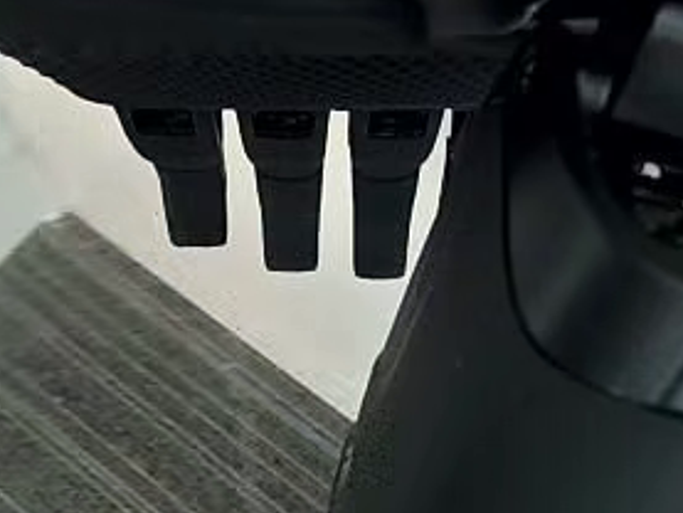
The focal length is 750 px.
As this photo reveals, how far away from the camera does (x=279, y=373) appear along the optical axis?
59.6 centimetres

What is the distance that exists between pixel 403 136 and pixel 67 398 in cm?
53.8

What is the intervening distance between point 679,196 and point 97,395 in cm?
58.0

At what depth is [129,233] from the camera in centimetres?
61.0

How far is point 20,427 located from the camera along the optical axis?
1.896 ft

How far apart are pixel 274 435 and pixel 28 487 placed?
0.610 ft

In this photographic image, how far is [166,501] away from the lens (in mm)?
563

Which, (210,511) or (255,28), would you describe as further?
(210,511)

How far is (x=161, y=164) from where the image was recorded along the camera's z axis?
12.4 centimetres

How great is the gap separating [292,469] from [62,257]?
25.7 cm

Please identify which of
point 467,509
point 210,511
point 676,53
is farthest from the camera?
point 210,511

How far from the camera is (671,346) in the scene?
0.197 feet

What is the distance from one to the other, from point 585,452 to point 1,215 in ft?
1.96

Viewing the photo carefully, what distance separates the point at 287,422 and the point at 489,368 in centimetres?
52.9

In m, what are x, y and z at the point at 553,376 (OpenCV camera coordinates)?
(0.019, 0.011, 0.066)

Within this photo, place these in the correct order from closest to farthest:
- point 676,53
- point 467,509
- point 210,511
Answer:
point 676,53 < point 467,509 < point 210,511

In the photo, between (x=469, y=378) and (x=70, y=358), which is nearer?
(x=469, y=378)

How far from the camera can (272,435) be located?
0.58 m

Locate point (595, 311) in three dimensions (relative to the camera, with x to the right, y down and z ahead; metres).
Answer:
(0.021, 0.005, 0.061)

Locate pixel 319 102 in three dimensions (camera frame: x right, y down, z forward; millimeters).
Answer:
(-2, -16, 79)

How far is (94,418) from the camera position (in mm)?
581

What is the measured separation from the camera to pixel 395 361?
8.5 centimetres

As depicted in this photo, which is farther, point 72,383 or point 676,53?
point 72,383
